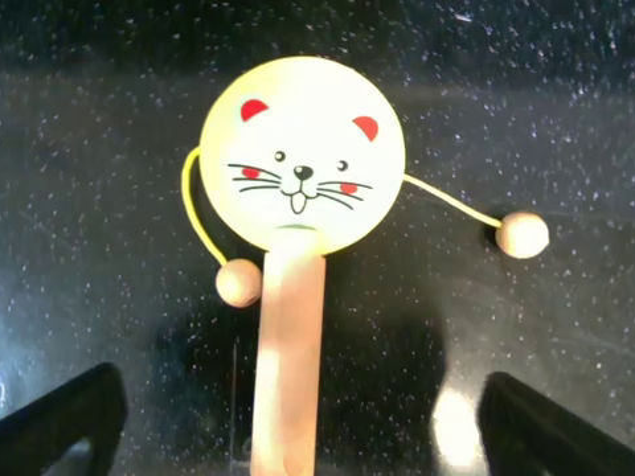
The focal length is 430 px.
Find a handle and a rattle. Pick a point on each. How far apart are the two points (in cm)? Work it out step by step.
Handle: at (283, 370), depth ≈ 9.9 cm
Rattle: at (303, 156), depth ≈ 9.8 cm
Difference in the image plane ≈ 4.9 cm
Depth difference = 9.9 − 9.8 = 0.1 cm
Total distance = √(difference in the image plane² + depth difference²) = √(4.9² + 0.1²) = 4.9 cm
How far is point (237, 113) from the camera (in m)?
0.10
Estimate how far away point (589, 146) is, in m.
0.12
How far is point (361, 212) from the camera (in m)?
0.10
